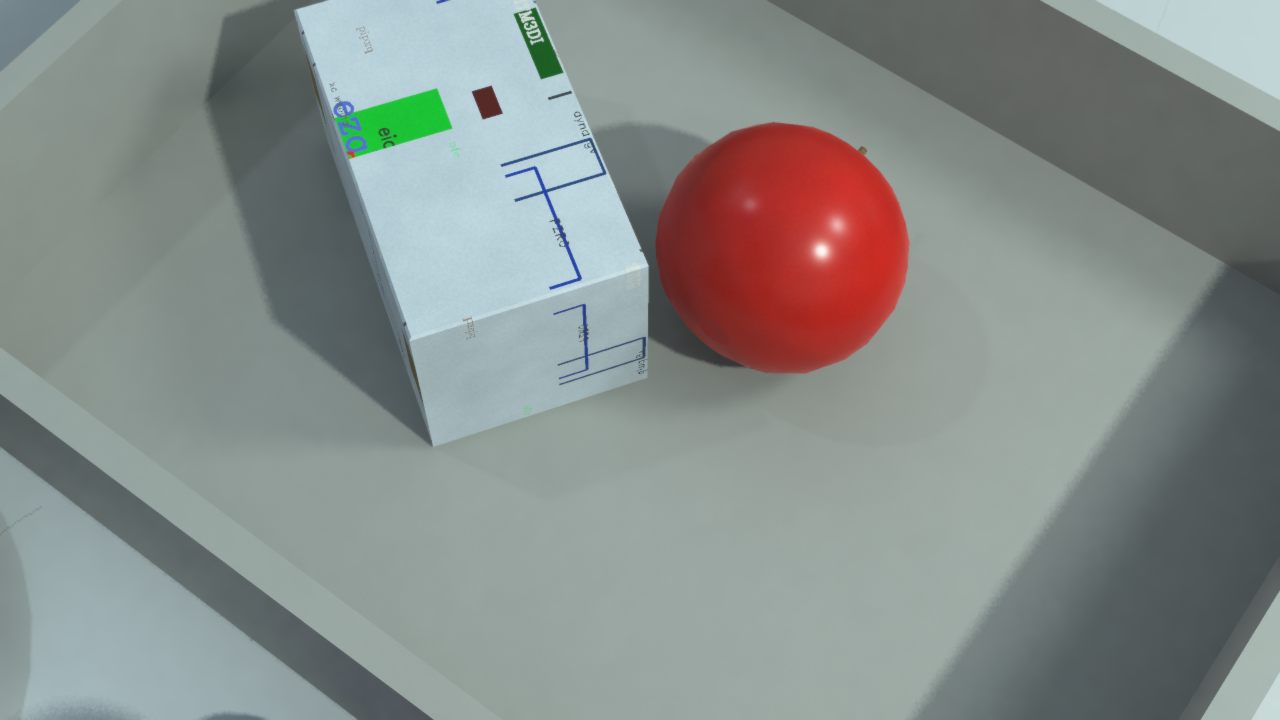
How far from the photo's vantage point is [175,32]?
0.60 m

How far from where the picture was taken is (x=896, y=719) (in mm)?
537

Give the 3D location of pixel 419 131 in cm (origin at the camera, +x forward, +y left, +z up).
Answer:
(54.9, 6.6, 6.8)

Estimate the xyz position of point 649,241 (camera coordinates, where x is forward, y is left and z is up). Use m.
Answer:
(0.614, -0.003, 0.040)

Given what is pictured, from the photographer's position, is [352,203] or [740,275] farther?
[352,203]

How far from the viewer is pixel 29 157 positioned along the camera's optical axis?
0.57 metres

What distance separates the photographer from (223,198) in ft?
2.04

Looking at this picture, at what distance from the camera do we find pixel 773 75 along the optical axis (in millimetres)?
646

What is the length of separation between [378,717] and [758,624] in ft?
0.38

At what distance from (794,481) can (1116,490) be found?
0.10 m

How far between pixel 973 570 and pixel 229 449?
23.4cm

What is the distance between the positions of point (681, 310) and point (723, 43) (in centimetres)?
13.5

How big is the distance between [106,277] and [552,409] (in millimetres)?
156

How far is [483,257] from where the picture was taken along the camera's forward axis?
528mm

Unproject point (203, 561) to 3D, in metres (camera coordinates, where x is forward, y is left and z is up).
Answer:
(0.502, 0.119, -0.055)

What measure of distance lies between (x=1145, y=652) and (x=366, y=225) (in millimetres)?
265

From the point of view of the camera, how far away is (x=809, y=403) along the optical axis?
586 millimetres

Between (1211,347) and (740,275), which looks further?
(1211,347)

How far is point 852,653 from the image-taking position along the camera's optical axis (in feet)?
1.79

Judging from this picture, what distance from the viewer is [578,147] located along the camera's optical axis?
546mm
